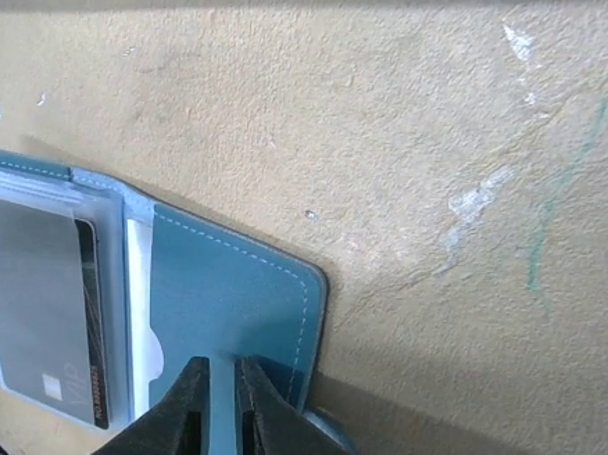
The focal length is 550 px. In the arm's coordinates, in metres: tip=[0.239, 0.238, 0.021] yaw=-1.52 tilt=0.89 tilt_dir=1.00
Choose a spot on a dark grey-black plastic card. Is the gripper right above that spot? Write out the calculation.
Dark grey-black plastic card: at (36, 253)
Going straight down, the gripper lands at: (249, 351)
Gap right in the image ≈ -0.077 m
Gap up in the image ≈ 0.018 m
Image right, in the arm's axes = (cos(yaw), sin(yaw)) = (cos(-1.52), sin(-1.52)) = (0.051, -0.999)
Image up, in the arm's axes = (-sin(yaw), cos(yaw)) = (0.999, 0.051)
Move = gap right · image right + gap up · image up = -0.077 · (0.051, -0.999) + 0.018 · (0.999, 0.051) = (0.014, 0.078) m
Target = tip + move = (0.239, 0.238) + (0.014, 0.078) = (0.253, 0.316) m
Distance to move = √(0.014² + 0.078²) = 0.079 m
Lined up (within 0.02 m)? 0.079 ≥ 0.02, so no
